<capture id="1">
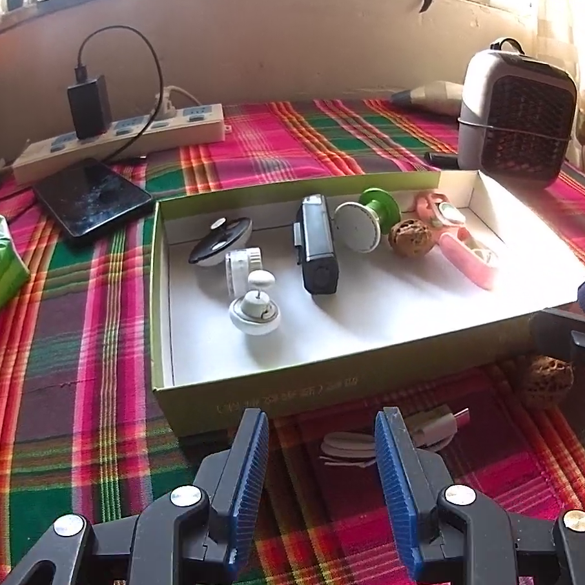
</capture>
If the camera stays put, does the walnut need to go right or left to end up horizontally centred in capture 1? Left.
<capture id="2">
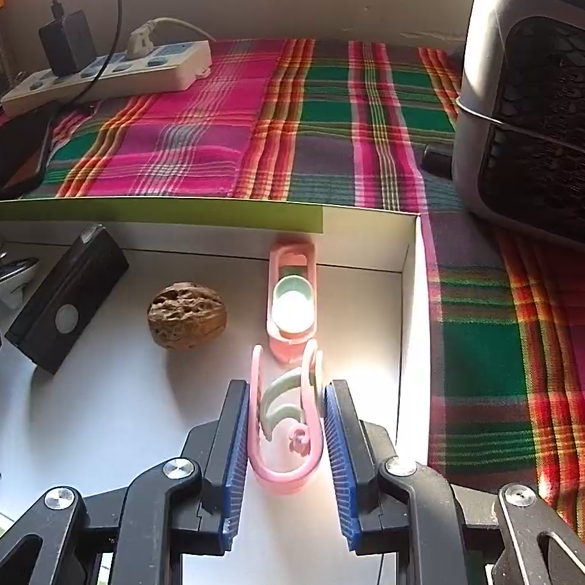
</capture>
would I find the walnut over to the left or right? Left.
